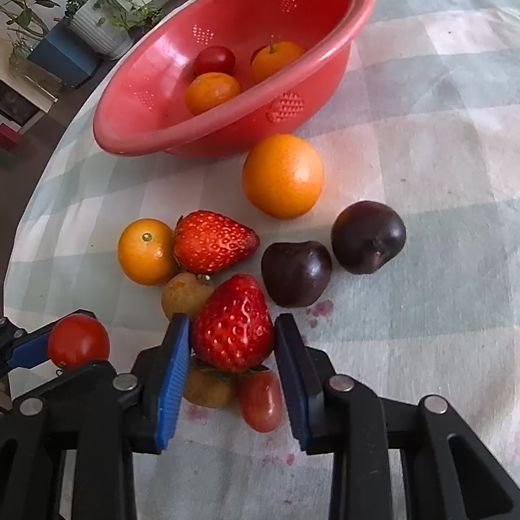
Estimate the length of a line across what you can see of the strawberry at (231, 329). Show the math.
Actual span ≈ 3.0 cm
Edge pixels: (213, 292), (250, 367)
Span in the image = √((250 - 213)² + (367 - 292)²) = 84 px
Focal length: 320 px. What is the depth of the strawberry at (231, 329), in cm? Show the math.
Distance from the camera = focal length · actual span / span in the image = 320 · 3.0 / 84 = 11.4 cm
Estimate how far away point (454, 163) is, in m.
0.12
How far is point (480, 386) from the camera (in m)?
0.08
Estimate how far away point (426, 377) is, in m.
0.10
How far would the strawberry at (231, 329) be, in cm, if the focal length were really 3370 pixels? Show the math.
Distance from the camera = focal length · actual span / span in the image = 3370 · 3.0 / 84 = 120.4 cm
